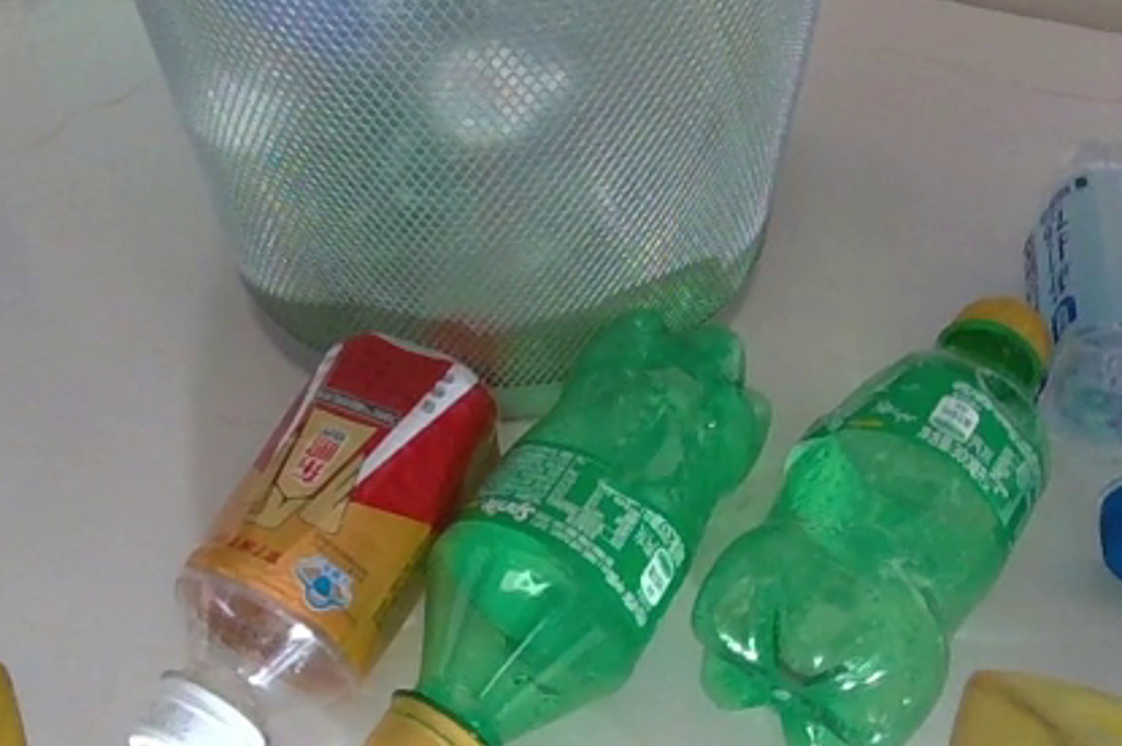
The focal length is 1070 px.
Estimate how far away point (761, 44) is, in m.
0.289
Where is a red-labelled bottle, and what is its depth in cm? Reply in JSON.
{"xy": [331, 517], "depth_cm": 27.6}
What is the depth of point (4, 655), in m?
0.317
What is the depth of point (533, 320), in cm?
33.2
